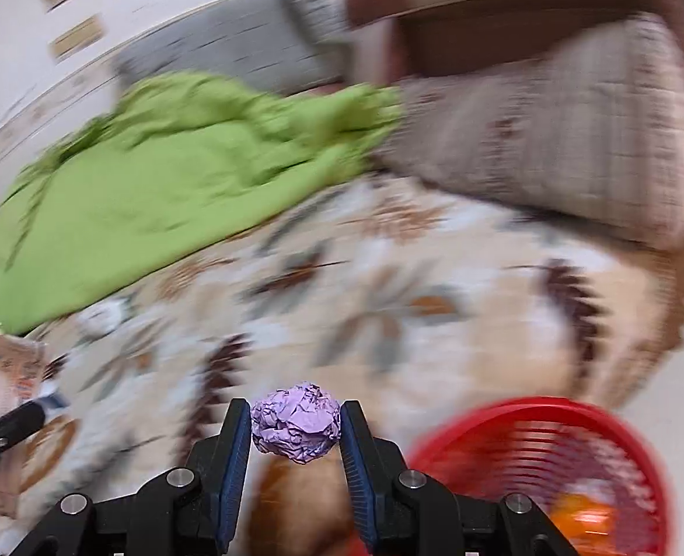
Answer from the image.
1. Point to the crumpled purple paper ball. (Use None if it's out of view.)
(297,430)
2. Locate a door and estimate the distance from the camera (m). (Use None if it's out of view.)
None
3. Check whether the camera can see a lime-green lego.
no
